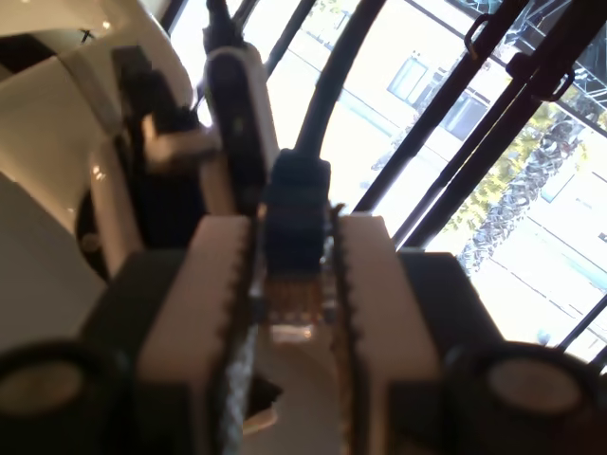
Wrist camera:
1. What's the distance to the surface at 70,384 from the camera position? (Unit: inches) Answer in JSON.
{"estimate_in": 2.6}
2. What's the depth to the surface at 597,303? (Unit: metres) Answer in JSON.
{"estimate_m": 3.287}
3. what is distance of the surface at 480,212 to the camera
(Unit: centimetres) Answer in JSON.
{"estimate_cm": 325.1}
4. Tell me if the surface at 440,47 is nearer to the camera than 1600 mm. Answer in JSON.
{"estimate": false}
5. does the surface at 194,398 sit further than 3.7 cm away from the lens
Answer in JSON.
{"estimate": true}
